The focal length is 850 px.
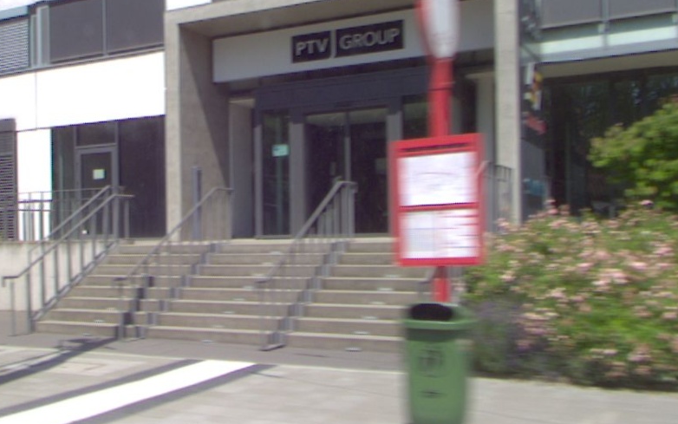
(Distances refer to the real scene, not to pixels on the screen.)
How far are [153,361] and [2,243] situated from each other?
436 inches

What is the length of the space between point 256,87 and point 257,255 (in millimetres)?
5802

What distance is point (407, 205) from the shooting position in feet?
17.6

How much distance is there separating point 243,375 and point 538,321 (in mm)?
2890

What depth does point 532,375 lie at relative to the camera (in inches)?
327

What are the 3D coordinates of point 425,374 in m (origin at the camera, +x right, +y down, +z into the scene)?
(0.48, 0.89, 5.02)

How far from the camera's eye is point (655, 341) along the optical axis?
7902 millimetres

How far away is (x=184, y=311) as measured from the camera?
12.0 metres

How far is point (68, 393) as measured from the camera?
7.50m

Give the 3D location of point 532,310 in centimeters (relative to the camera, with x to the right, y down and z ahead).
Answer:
(187, 95, 887)

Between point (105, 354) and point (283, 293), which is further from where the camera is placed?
point (283, 293)

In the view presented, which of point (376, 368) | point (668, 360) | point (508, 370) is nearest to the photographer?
point (668, 360)

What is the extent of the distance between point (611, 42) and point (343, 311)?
731cm

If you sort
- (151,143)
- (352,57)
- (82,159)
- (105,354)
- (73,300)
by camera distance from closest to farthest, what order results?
(105,354) → (73,300) → (352,57) → (82,159) → (151,143)

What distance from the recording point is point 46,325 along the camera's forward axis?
12.2 metres

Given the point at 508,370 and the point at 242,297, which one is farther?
the point at 242,297

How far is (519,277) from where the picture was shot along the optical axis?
1018cm

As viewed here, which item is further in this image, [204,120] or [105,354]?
[204,120]

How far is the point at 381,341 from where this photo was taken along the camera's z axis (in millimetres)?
10265

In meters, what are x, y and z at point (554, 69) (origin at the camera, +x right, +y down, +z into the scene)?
(3.73, -2.42, 16.22)

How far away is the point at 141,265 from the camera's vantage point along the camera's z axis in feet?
38.2

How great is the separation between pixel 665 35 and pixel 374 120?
5.61 m

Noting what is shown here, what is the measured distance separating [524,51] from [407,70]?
303cm
